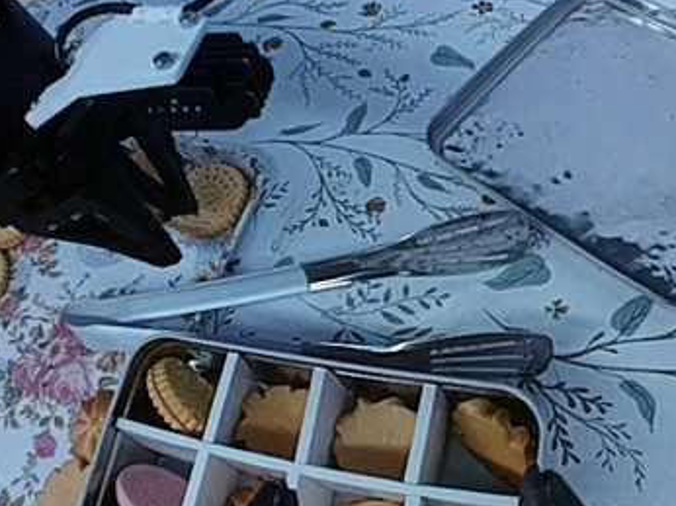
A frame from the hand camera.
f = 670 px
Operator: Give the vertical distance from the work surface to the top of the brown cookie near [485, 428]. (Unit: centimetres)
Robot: approximately 4.5 centimetres
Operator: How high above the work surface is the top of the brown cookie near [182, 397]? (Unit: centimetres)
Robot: approximately 5.0 centimetres
